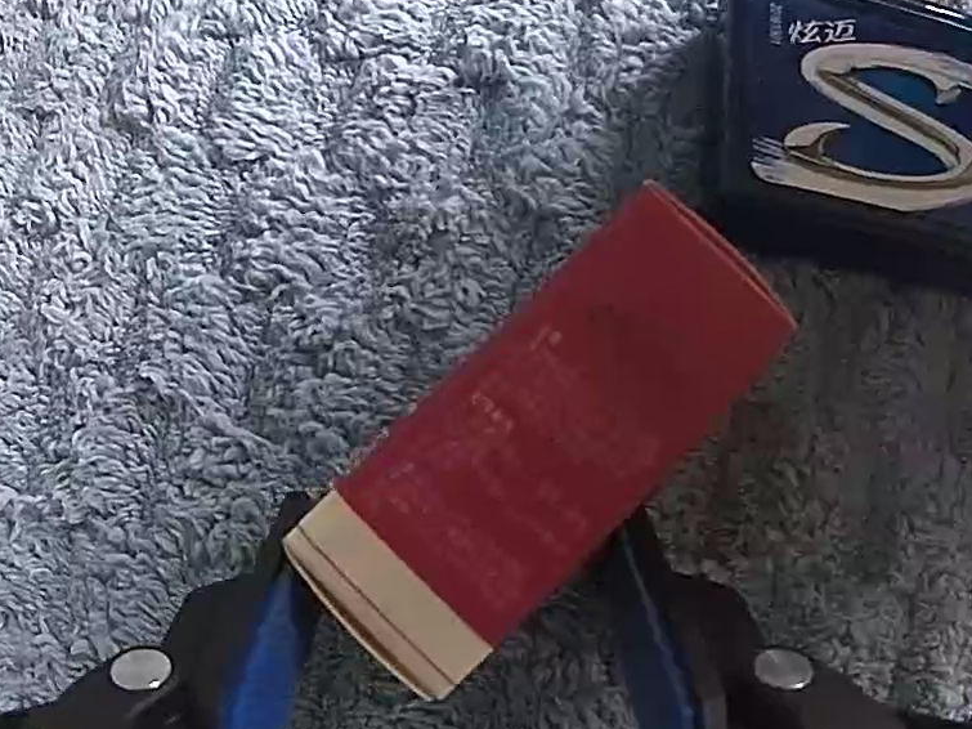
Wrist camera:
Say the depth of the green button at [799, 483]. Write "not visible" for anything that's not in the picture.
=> not visible
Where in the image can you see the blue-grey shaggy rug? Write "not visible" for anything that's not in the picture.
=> [72, 110]
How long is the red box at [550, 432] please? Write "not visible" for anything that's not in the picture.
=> 6.8 centimeters
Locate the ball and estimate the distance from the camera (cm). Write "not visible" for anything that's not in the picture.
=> not visible
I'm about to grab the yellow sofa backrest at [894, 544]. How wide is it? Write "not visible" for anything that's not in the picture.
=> not visible
